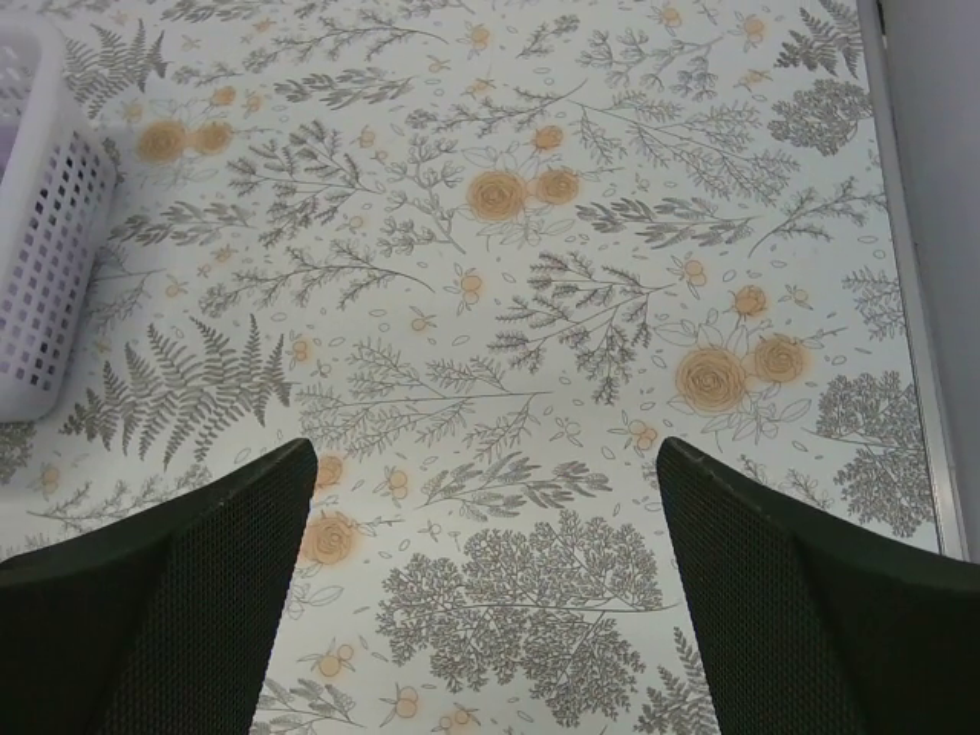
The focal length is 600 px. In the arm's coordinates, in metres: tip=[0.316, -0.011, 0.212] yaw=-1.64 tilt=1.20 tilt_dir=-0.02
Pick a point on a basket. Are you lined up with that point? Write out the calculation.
Basket: pixel (58, 175)
Spot straight below the gripper: (531, 523)
Gap right in the image ≈ -0.280 m
Gap up in the image ≈ 0.200 m
Image right, in the arm's axes = (cos(yaw), sin(yaw)) = (cos(-1.64), sin(-1.64)) = (-0.069, -0.998)
Image up, in the arm's axes = (-sin(yaw), cos(yaw)) = (0.998, -0.069)
Move = gap right · image right + gap up · image up = -0.280 · (-0.069, -0.998) + 0.200 · (0.998, -0.069) = (0.219, 0.266) m
Goal = tip + move = (0.316, -0.011) + (0.219, 0.266) = (0.535, 0.255) m
Length of the move = √(0.219² + 0.266²) = 0.345 m
Lined up (within 0.02 m)? 0.345 ≥ 0.02, so no
